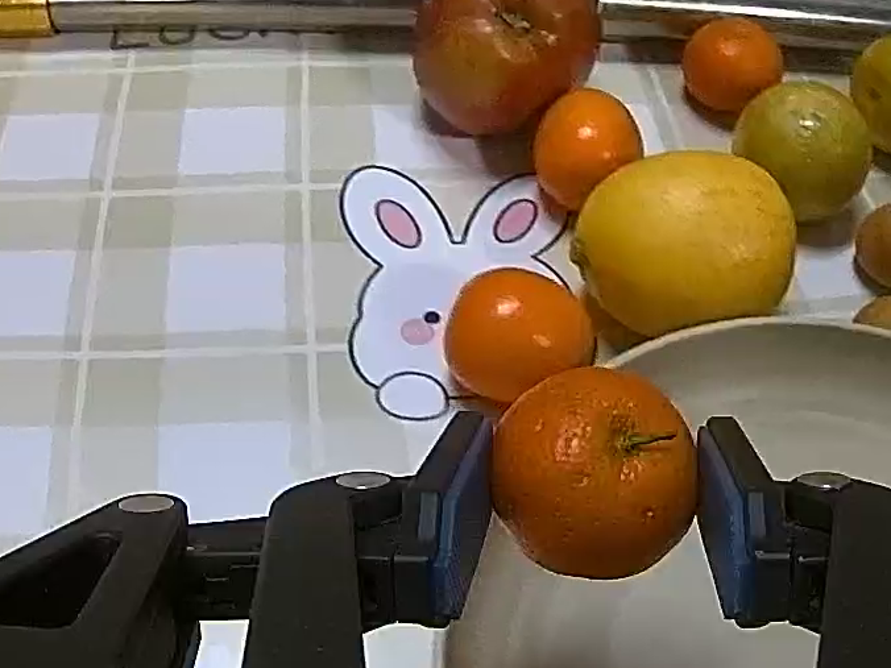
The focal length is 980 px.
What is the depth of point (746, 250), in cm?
26.0
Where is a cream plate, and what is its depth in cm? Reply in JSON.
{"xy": [831, 397], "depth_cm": 26.8}
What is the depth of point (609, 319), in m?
0.286
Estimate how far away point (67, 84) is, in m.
0.313
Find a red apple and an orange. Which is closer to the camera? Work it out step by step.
Red apple: at (509, 28), depth ≈ 29.7 cm
Orange: at (589, 456), depth ≈ 14.1 cm
Compare the depths: 14.1 < 29.7
Closer: orange
